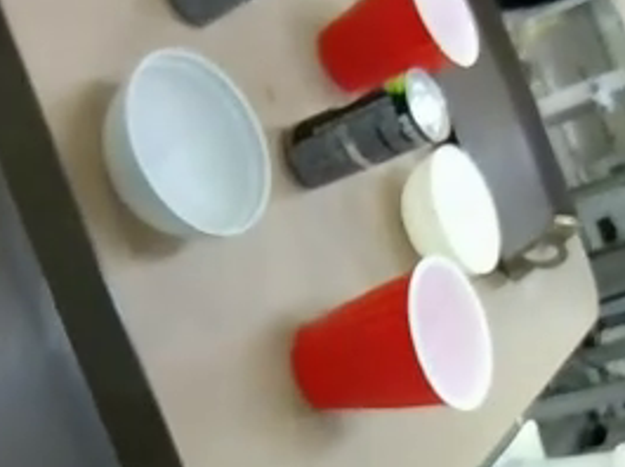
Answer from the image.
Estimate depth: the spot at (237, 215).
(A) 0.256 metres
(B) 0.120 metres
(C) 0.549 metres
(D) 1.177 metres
(C) 0.549 metres
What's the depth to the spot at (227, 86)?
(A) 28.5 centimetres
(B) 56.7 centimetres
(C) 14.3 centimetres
(B) 56.7 centimetres
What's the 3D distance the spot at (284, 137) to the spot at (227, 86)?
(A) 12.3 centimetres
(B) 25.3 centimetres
(A) 12.3 centimetres
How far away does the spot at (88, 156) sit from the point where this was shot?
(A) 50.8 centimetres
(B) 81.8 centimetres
(A) 50.8 centimetres
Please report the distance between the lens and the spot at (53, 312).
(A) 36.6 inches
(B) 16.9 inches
(B) 16.9 inches
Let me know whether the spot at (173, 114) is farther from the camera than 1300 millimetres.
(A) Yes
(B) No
(B) No
